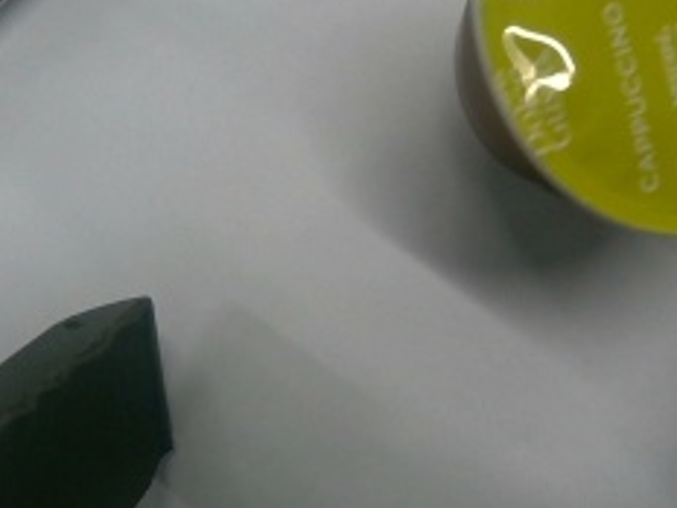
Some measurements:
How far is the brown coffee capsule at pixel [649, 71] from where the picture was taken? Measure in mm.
73
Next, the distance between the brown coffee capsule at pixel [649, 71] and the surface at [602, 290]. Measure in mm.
38
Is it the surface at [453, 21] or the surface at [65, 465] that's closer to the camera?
surface at [65, 465]
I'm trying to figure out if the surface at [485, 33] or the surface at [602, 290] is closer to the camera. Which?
surface at [485, 33]
